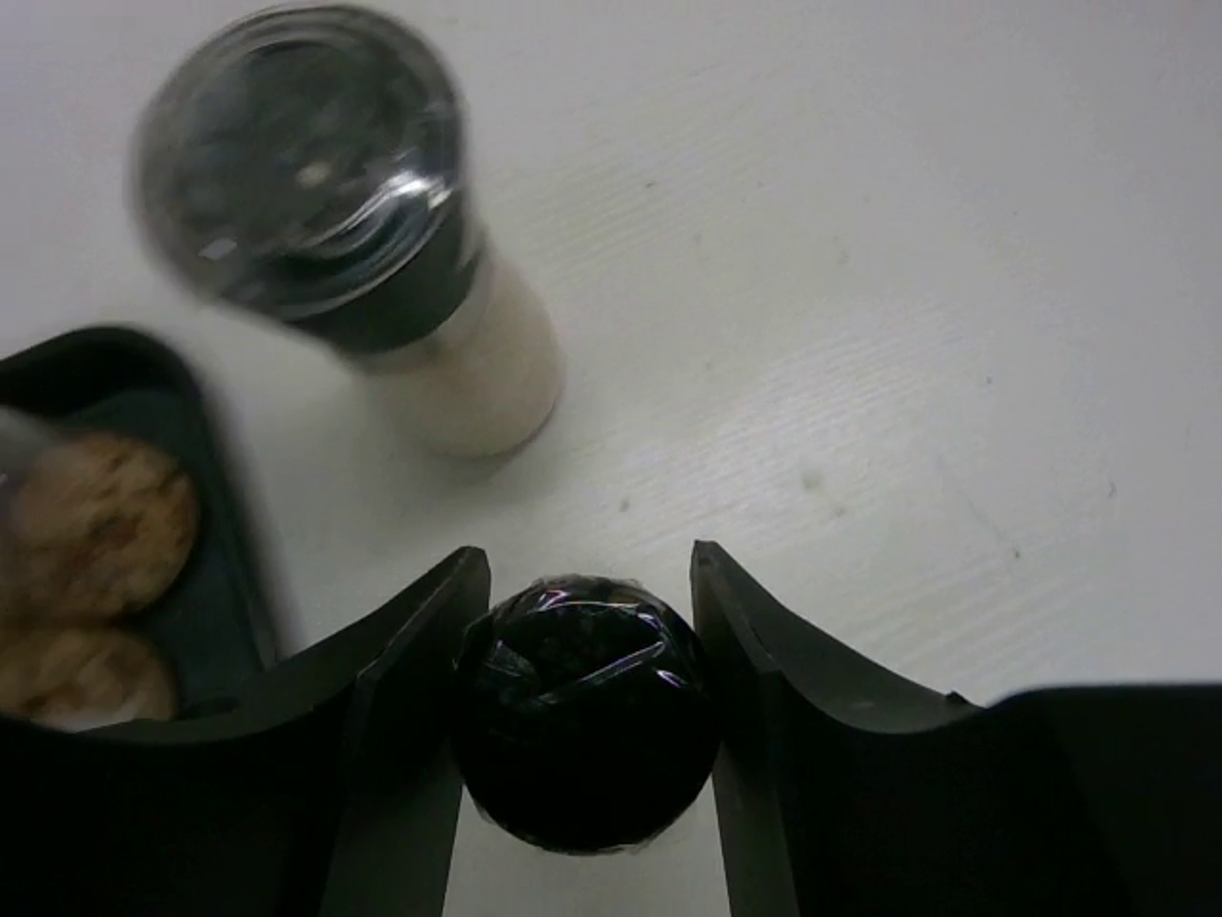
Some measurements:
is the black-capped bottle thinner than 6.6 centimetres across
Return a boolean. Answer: True
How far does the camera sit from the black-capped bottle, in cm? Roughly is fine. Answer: 11 centimetres or so.
